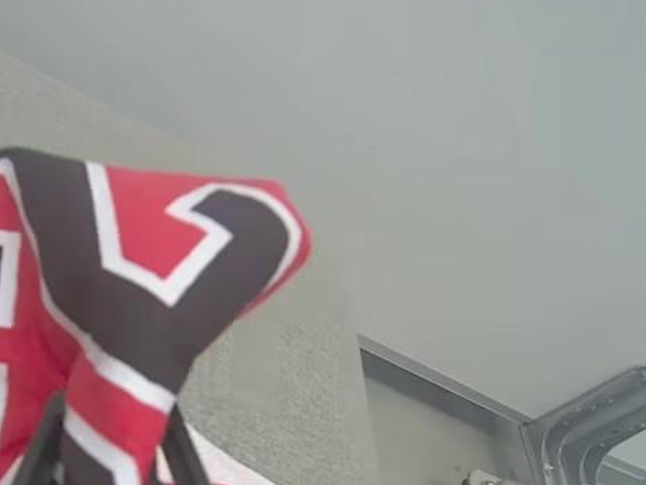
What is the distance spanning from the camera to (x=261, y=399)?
0.292m

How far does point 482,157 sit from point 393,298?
192mm

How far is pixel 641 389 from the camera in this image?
938mm

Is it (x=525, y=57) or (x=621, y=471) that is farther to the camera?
(x=621, y=471)

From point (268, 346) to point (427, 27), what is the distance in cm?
40.9

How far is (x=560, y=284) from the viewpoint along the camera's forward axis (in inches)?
33.27

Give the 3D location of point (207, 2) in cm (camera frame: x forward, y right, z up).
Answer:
(61.2, -9.9, 20.3)

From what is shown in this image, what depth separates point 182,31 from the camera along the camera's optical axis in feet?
2.056

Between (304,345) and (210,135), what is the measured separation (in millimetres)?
397

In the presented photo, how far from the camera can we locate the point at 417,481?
0.904 m

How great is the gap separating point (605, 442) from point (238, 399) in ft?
2.720

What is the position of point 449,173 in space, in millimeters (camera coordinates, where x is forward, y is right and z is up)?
(744, 112, 64)

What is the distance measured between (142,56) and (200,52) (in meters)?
0.053

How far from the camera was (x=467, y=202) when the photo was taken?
30.23 inches

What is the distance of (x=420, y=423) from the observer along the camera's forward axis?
984 millimetres

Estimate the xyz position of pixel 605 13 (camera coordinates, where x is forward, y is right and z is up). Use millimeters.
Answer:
(658, 210, 176)

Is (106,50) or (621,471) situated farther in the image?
(621,471)

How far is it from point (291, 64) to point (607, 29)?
0.813 feet

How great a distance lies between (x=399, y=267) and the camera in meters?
0.821

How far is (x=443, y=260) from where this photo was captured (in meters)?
0.816
